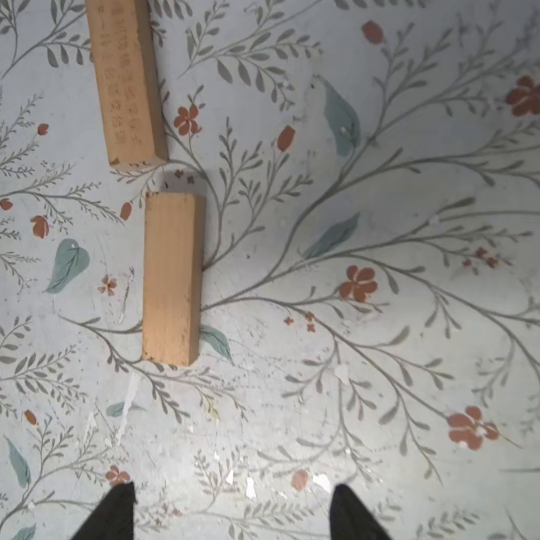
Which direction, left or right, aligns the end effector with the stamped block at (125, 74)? I'd say left.
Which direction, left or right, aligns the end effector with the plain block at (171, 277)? I'd say left.
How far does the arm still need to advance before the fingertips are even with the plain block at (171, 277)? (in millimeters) 92 millimeters in the pointing direction.
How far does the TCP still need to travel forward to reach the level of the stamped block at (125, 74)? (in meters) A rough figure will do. I'd say 0.12 meters.
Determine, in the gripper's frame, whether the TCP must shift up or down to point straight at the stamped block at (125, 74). It's up.
